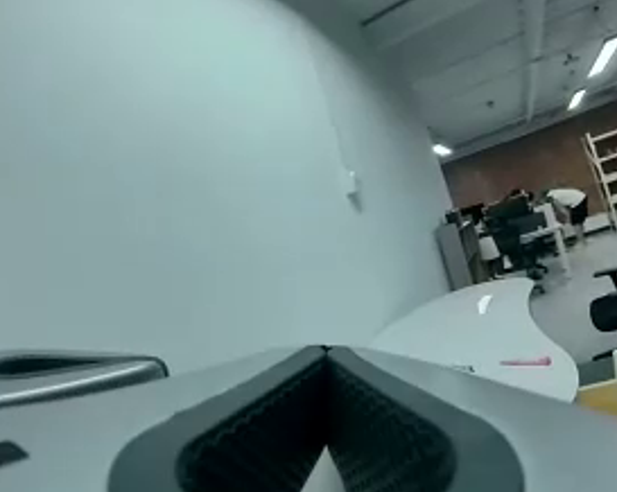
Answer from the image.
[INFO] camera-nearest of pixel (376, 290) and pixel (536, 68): Pixel (376, 290)
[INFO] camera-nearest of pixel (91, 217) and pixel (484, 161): Pixel (91, 217)
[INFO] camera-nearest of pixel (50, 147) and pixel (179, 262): Pixel (50, 147)
